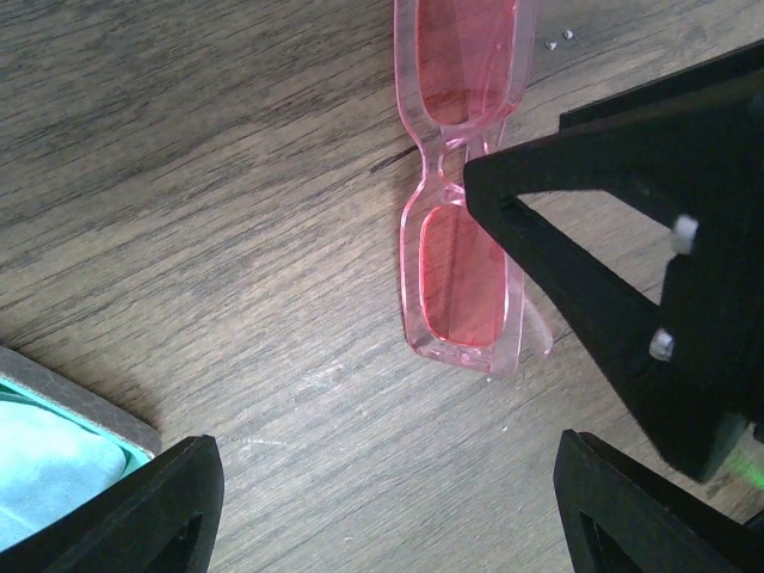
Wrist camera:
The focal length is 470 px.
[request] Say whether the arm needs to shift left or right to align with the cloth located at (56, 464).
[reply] That's left.
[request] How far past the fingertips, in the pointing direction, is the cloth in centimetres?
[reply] The cloth is 4.2 cm ahead.
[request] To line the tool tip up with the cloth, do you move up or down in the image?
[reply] That's a move down.
